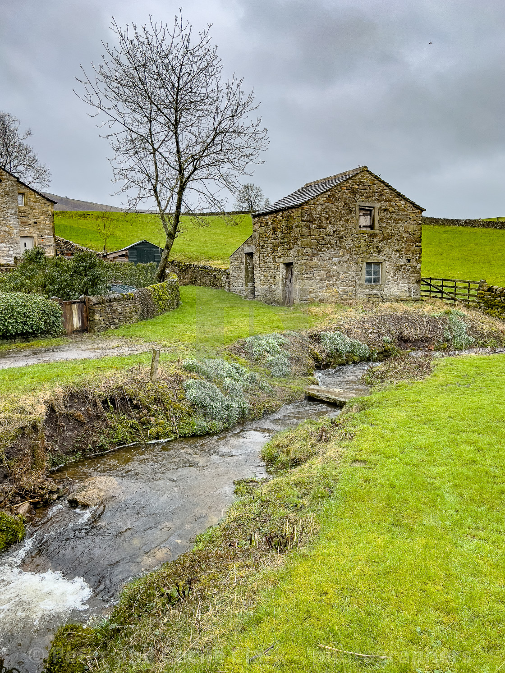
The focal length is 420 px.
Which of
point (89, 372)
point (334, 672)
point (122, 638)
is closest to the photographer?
point (334, 672)

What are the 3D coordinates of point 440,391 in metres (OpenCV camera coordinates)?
(4.48, 1.31, 9.99)

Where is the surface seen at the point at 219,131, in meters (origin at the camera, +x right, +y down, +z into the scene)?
(-1.74, -10.75, 21.95)

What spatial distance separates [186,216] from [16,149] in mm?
33917

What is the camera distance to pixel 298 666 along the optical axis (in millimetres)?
3211

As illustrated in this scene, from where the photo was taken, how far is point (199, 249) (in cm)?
4625

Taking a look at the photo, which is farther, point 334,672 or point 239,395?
point 239,395

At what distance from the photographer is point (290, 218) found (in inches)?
835

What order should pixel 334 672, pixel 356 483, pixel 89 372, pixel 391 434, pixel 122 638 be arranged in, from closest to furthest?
pixel 334 672 → pixel 122 638 → pixel 356 483 → pixel 391 434 → pixel 89 372

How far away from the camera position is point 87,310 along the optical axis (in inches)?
594

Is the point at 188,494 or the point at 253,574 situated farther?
the point at 188,494

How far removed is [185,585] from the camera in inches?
175

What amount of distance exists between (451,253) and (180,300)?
3515 centimetres

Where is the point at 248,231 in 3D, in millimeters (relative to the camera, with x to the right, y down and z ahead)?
(-637, -15561, 62344)

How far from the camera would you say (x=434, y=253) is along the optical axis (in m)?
46.7

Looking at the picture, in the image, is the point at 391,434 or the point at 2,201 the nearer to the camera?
the point at 391,434

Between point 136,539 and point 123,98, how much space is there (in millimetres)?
21152

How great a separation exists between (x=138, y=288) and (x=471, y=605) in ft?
63.3

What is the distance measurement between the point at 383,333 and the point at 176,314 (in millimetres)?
9235

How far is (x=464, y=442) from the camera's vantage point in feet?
23.1

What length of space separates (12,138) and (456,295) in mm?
46753

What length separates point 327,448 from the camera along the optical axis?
7625 millimetres

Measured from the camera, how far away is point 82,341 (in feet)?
44.8
